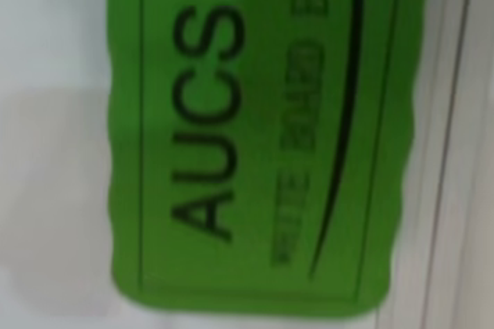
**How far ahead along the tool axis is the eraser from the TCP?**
59 mm

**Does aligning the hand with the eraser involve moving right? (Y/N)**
Y

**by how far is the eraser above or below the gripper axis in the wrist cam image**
up by 13 mm

